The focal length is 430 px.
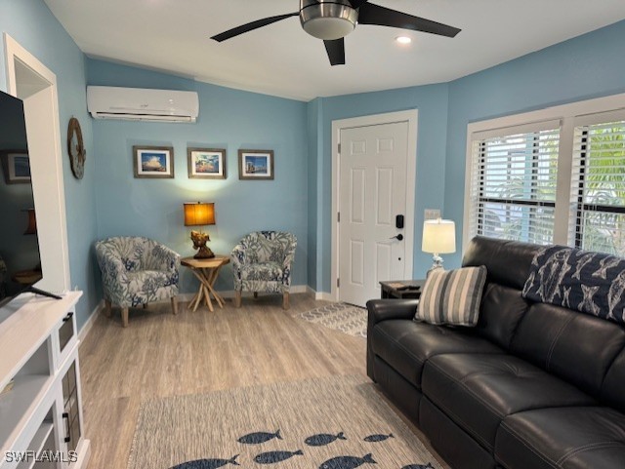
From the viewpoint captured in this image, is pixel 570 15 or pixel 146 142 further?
pixel 146 142

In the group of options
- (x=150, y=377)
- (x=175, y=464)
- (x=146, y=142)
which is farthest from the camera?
(x=146, y=142)

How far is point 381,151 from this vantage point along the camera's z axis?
4.60 m

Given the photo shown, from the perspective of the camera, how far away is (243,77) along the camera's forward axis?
4621mm

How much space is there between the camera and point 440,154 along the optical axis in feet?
14.0

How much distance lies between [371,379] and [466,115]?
8.31ft

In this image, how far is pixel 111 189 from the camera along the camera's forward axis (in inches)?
190

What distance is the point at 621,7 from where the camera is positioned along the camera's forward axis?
2.37m

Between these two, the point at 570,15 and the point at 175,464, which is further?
the point at 570,15

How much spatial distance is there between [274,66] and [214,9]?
1236mm

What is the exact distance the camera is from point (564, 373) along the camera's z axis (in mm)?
2074

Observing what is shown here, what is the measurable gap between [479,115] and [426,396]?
2607 millimetres

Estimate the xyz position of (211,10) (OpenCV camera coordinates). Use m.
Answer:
(-0.69, -1.53, 2.89)

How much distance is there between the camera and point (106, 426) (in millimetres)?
2461

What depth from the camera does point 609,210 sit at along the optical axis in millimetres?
2676

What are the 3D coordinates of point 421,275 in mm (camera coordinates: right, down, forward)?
(1134, 427, 4430)

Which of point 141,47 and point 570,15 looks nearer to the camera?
point 570,15

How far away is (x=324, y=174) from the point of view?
5.11m

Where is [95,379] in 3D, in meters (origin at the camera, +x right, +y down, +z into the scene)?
(-1.57, 1.05, 3.07)

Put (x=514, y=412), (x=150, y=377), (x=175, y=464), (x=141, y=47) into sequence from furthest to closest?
(x=141, y=47) > (x=150, y=377) > (x=175, y=464) > (x=514, y=412)

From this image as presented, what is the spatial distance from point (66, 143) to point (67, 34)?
3.26ft

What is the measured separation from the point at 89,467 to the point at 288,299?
3030 mm

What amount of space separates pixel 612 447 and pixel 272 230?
4327 millimetres
